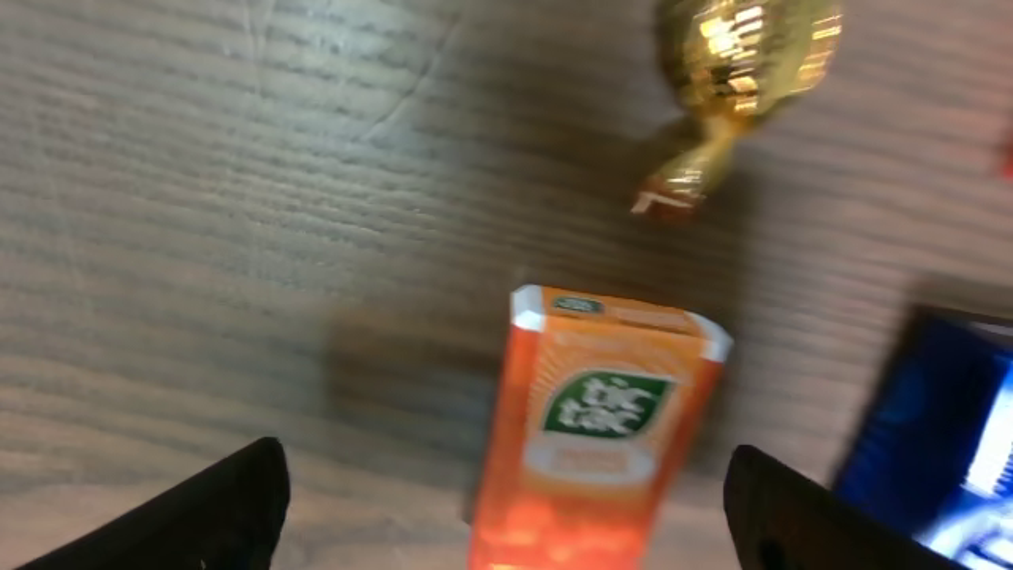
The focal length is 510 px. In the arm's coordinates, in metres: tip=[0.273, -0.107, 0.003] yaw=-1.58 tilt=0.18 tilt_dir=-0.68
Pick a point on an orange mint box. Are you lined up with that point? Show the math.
Orange mint box: at (610, 420)
Where the gripper would land: (496, 476)
Gap right in the picture ≈ 0.020 m
Gap up in the picture ≈ 0.014 m
Picture right, in the arm's axes = (cos(yaw), sin(yaw)) = (cos(-1.58), sin(-1.58)) = (-0.009, -1.000)
Picture up, in the arm's axes = (-sin(yaw), cos(yaw)) = (1.000, -0.009)
Move = gap right × picture right + gap up × picture up = 0.020 × (-0.009, -1.000) + 0.014 × (1.000, -0.009) = (0.014, -0.020) m
New position = tip + move = (0.273, -0.107) + (0.014, -0.020) = (0.287, -0.127) m
Length of the move = √(0.014² + (-0.020)²) = 0.024 m
Lined up (within 0.02 m)? 0.024 ≥ 0.02, so no
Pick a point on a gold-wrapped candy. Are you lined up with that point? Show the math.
Gold-wrapped candy: at (738, 46)
Where the gripper would land: (496, 476)
Gap right in the picture ≈ 0.037 m
Gap up in the picture ≈ 0.074 m
Picture right, in the arm's axes = (cos(yaw), sin(yaw)) = (cos(-1.58), sin(-1.58)) = (-0.009, -1.000)
Picture up, in the arm's axes = (-sin(yaw), cos(yaw)) = (1.000, -0.009)
Move = gap right × picture right + gap up × picture up = 0.037 × (-0.009, -1.000) + 0.074 × (1.000, -0.009) = (0.074, -0.038) m
New position = tip + move = (0.273, -0.107) + (0.074, -0.038) = (0.347, -0.145) m
Length of the move = √(0.074² + (-0.038)²) = 0.083 m
Lined up (within 0.02 m)? 0.083 ≥ 0.02, so no
